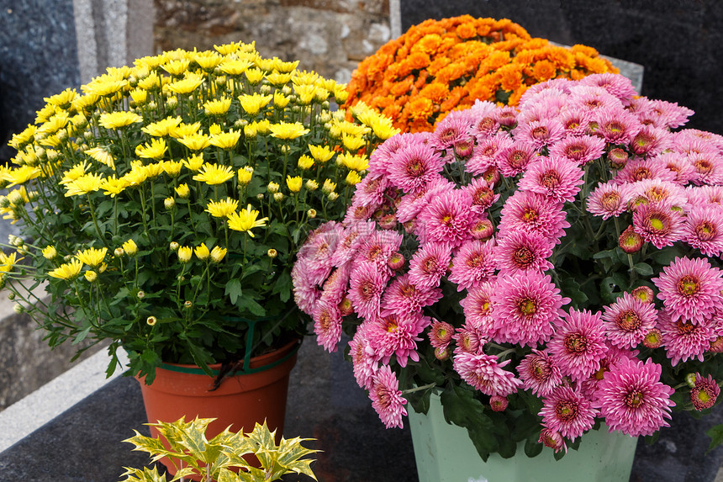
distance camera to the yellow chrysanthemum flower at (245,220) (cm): 109.9
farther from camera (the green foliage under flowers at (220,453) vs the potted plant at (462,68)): potted plant
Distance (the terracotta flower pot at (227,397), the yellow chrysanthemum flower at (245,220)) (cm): 29.9
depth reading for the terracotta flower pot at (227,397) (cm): 128.9
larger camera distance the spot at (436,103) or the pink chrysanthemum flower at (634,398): spot at (436,103)
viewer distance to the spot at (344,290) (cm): 112.2
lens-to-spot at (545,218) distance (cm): 100.9
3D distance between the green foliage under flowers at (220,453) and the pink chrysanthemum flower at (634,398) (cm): 41.3
